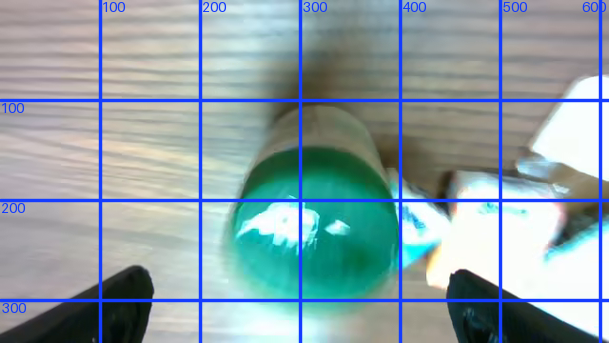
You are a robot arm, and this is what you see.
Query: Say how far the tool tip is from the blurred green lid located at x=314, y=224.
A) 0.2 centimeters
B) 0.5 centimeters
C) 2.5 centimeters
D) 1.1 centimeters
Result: C)
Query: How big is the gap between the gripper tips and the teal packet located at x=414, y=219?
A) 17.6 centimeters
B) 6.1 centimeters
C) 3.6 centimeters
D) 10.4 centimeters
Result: D)
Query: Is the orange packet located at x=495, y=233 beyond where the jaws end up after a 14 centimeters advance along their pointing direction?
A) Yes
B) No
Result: B)
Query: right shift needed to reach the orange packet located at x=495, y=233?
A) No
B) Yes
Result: B)
